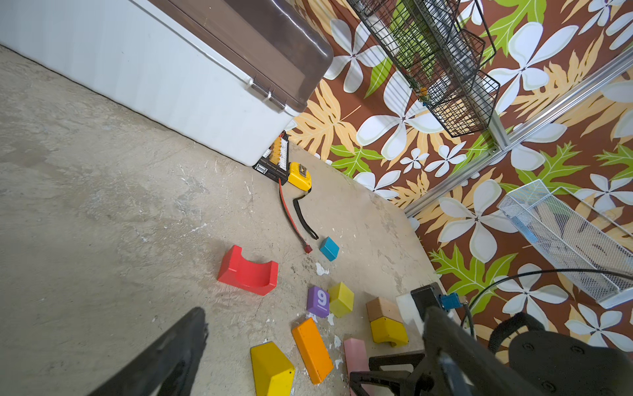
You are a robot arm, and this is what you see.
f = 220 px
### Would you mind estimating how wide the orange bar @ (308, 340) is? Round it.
Roughly 3cm.

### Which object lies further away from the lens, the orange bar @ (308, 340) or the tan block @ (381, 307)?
The tan block, it's more distant.

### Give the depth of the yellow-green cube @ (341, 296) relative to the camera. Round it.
About 32cm.

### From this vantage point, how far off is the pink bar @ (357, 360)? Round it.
The pink bar @ (357, 360) sits about 29cm away.

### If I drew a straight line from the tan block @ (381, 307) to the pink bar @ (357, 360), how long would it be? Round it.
Around 10cm.

